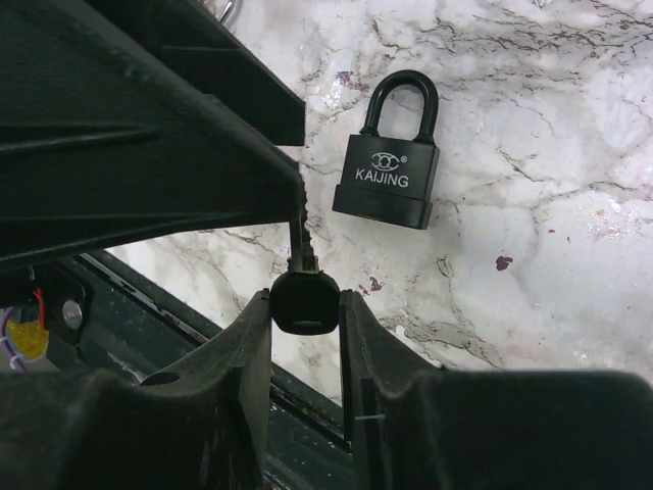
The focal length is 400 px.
[request] Not the length, the width: how wide is the black padlock? Say it as you would aloud.
[reply] Five centimetres.
[request] Figure out the length of the black padlock. Say it as you would aloud.
[reply] Nine centimetres.
[request] Any idea how far the shackle located at column 406, row 77 is from the black padlock located at column 389, row 173? Say it as you would aloud.
[reply] Six centimetres.
